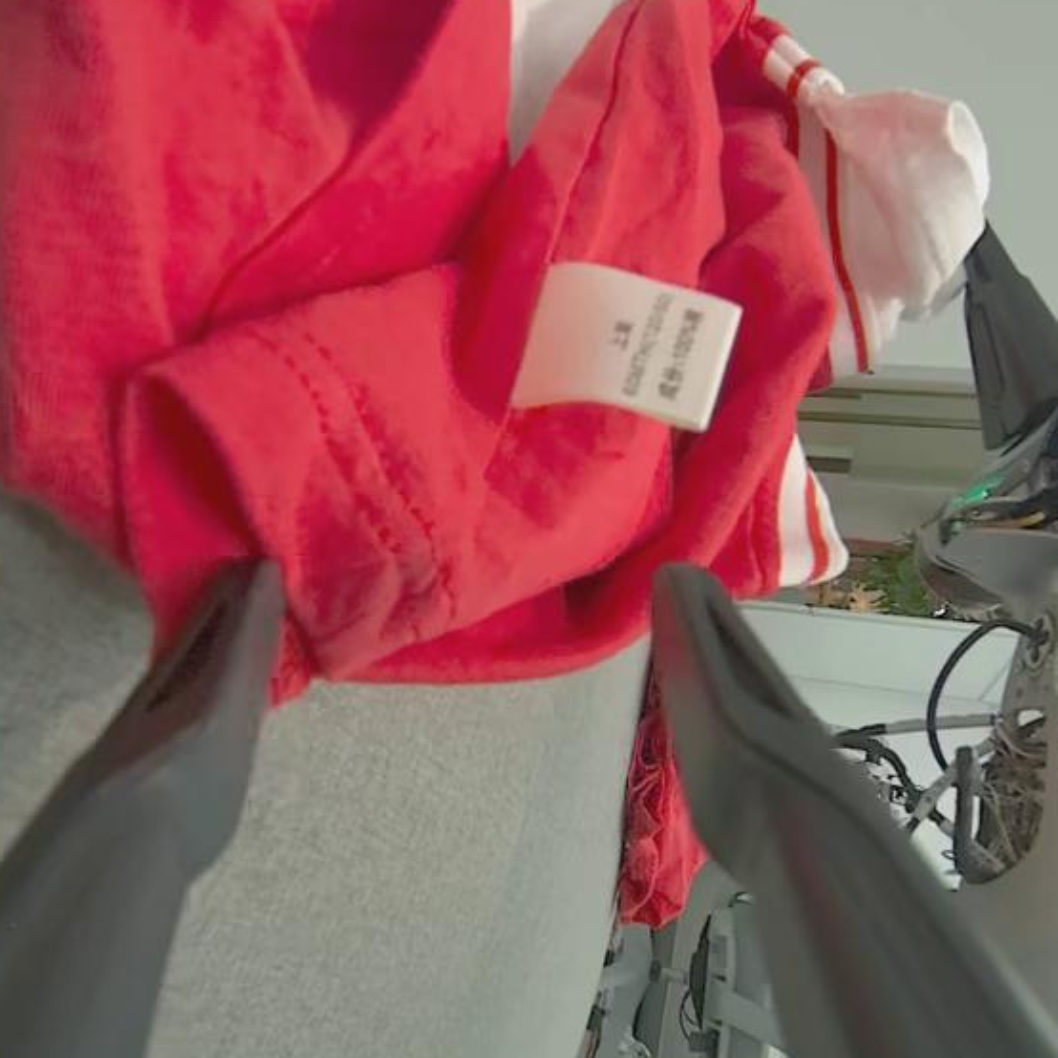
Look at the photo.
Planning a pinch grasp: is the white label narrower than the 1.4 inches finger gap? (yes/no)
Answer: yes
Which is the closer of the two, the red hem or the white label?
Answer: the red hem
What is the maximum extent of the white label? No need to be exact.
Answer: 1 inch
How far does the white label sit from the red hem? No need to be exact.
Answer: 2 inches
